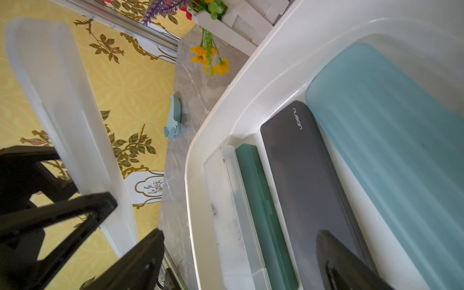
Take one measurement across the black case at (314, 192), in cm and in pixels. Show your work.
True size ≈ 7.2 cm
Endpoints: (280, 206), (340, 182)
Size in the image = √((340 − 280)² + (206 − 182)²) = 65 px
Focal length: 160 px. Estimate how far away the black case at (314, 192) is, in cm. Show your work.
Distance = focal length × true size ÷ size in the image = 160 × 7.2 ÷ 65 = 17.7 cm
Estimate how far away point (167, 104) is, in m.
0.704
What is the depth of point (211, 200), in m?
0.276
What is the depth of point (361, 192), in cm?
16.5
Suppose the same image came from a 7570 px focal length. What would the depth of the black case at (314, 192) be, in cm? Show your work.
Distance = focal length × true size ÷ size in the image = 7570 × 7.2 ÷ 65 = 838.5 cm
